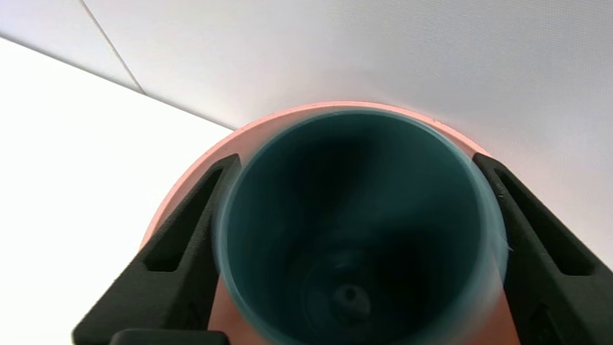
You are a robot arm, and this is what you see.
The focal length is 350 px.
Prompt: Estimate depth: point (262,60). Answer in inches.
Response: ~7 inches

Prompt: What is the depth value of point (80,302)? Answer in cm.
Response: ~21 centimeters

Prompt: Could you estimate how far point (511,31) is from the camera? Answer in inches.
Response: ~4 inches

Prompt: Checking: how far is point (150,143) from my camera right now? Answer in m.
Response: ~0.27 meters

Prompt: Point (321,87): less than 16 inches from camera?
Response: Yes

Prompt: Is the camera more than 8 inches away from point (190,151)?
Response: Yes

